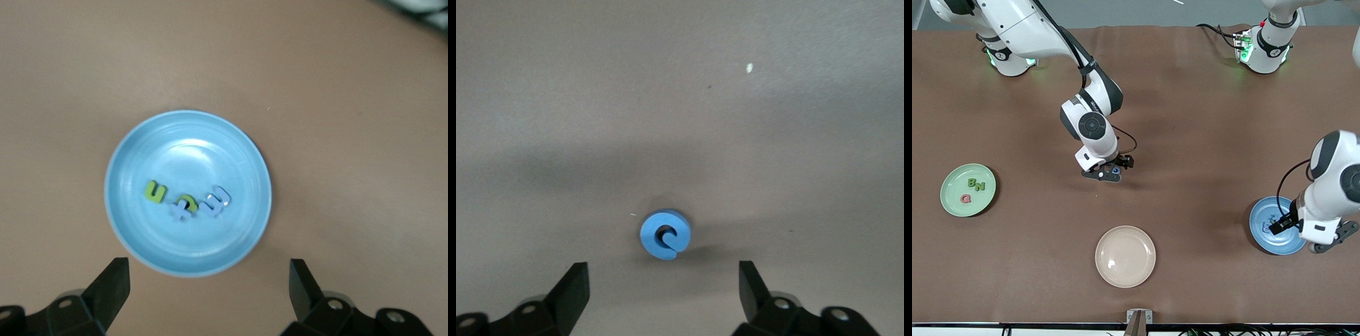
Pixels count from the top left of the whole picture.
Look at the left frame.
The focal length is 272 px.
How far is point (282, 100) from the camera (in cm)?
33.0
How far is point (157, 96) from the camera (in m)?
0.340
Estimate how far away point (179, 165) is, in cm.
33.9
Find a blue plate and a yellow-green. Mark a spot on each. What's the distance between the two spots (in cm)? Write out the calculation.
Blue plate: at (187, 192), depth ≈ 34.1 cm
Yellow-green: at (154, 191), depth ≈ 34.4 cm
Gap across the image ≈ 4.1 cm
Depth gap = 34.4 - 34.1 = 0.3 cm
Distance = √(gap across the image² + depth gap²) = √(4.1² + 0.3²) = 4.1 cm
